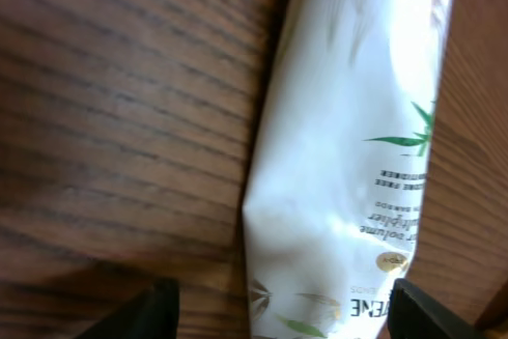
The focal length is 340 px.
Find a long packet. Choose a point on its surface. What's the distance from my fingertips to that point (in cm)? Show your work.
Where the fingertips would meet: pixel (282, 297), depth ~ 9.5 cm
Long packet: pixel (333, 204), depth ~ 10.9 cm
Forward = object depth - fingertip depth = 10.9 - 9.5 = 1.4 cm
Right of the fingertips ~ 1.6 cm
Down from the fingertips ~ -2.5 cm
Total distance = sqrt(forward**2 + right**2 + down**2) = sqrt(1.4**2 + 1.6**2 + (-2.5)**2) = 3.3 cm
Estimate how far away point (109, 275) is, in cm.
10.0
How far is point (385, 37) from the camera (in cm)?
9.7
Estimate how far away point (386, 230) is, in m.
0.110
